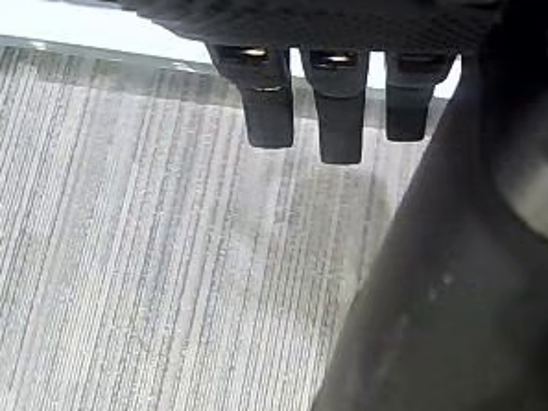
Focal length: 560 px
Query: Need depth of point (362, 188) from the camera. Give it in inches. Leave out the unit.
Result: 22.1
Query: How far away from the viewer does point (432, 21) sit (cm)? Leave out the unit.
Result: 6.8
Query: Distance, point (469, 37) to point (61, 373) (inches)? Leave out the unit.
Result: 23.7
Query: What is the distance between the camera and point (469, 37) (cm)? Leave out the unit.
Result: 7.0
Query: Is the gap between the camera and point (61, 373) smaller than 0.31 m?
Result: No
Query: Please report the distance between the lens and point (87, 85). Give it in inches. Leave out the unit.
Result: 24.9
